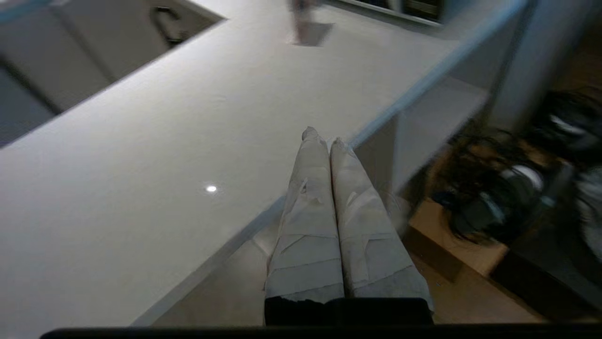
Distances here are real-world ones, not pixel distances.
The straight-line distance between pixel (17,175) and pixel (210,147) is 16.8 inches.
distance from pixel (26,290) to pixel (307,54) is roughly 27.2 inches
The real-world distance between pixel (145,172) and pixel (355,78) is approximately 18.3 inches.
Of pixel (355,78) and pixel (26,290), the lower depth value goes to pixel (26,290).
Weighing pixel (145,172) against pixel (307,54) for camera distance, the nearer is pixel (145,172).
